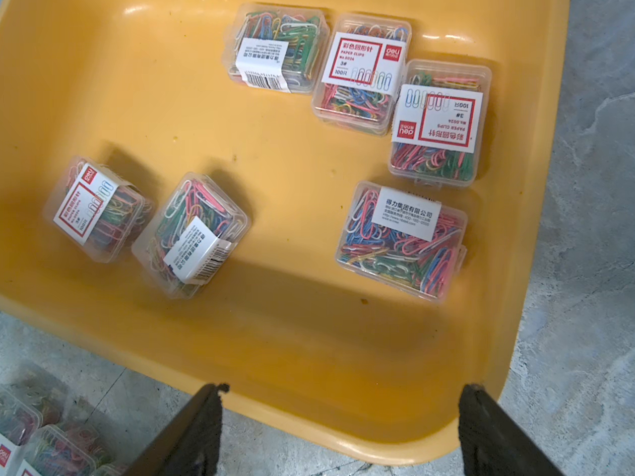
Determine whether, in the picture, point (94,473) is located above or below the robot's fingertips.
below
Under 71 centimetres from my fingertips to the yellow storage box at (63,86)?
yes
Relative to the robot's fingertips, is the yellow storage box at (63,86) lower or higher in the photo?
higher
